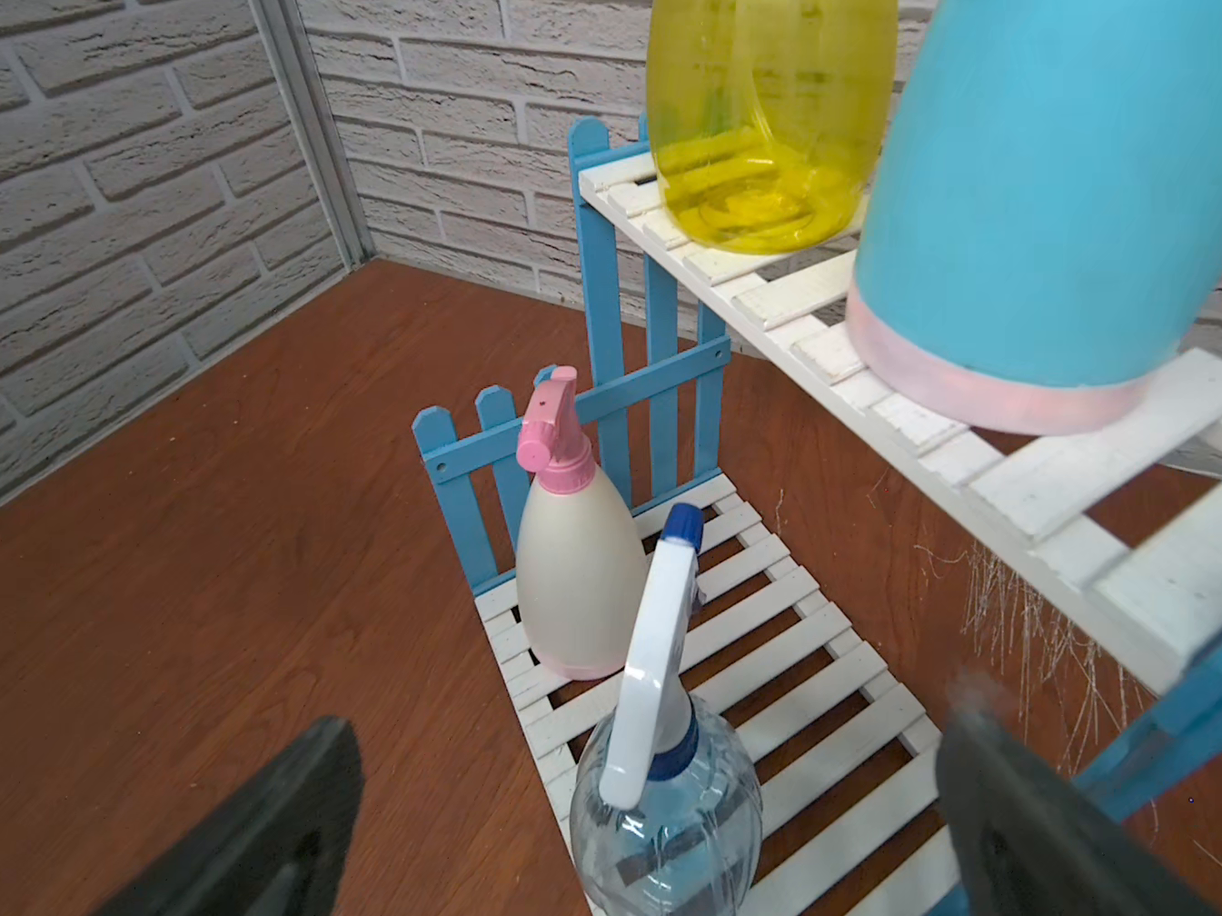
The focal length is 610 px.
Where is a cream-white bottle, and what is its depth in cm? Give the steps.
Location: (579, 544)
Edges: (521, 522), (634, 522)
Size in the image = 634 − 521 = 113 px
Actual size ≈ 6.5 cm
Distance = focal length × actual size / size in the image = 610 × 6.5 / 113 = 35.1 cm
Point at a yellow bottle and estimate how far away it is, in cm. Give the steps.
Location: (772, 30)
Edges: (648, 59), (895, 59)
Size in the image = 895 − 648 = 247 px
Actual size ≈ 8.3 cm
Distance = focal length × actual size / size in the image = 610 × 8.3 / 247 = 20.5 cm
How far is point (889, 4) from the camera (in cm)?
19.5
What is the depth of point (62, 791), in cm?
37.0
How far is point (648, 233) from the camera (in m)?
0.259
